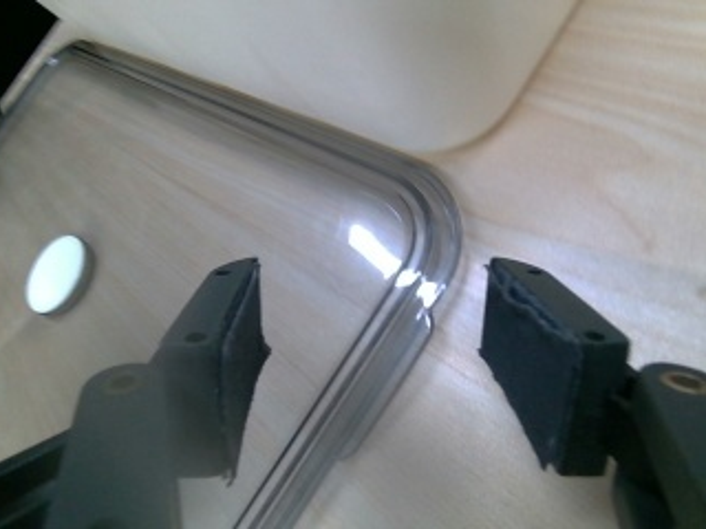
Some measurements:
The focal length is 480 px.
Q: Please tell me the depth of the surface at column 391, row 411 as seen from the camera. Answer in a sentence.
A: The surface at column 391, row 411 sits 12.4 centimetres from the camera.
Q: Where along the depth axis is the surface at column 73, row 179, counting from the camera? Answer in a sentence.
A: The distance between the lens and the surface at column 73, row 179 is 23.1 centimetres.
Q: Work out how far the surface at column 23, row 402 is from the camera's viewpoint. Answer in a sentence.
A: The estimated depth of the surface at column 23, row 402 from the camera is 18.9 centimetres.
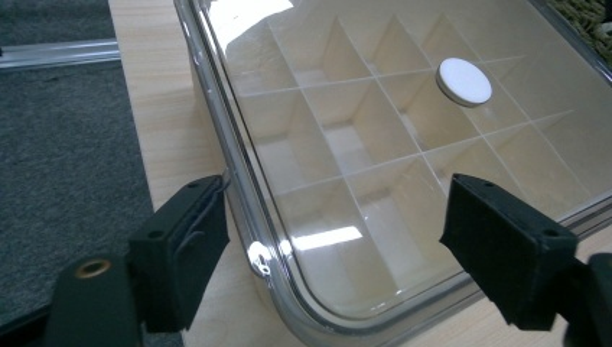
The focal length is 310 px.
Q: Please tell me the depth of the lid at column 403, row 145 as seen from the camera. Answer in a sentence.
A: The lid at column 403, row 145 sits 20.7 centimetres from the camera.
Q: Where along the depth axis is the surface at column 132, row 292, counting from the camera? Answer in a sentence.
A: The distance between the lens and the surface at column 132, row 292 is 5.7 centimetres.
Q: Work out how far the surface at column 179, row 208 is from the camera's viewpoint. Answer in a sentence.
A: The estimated depth of the surface at column 179, row 208 from the camera is 7.6 centimetres.
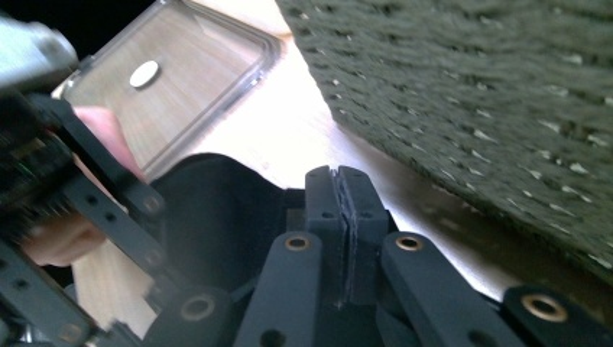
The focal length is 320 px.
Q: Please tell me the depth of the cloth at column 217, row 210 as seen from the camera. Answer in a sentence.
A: The cloth at column 217, row 210 sits 16.3 centimetres from the camera.
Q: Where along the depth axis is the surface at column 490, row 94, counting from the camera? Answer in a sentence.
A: The distance between the lens and the surface at column 490, row 94 is 8.3 centimetres.
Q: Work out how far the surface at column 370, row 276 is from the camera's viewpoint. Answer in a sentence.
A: The estimated depth of the surface at column 370, row 276 from the camera is 7.9 centimetres.
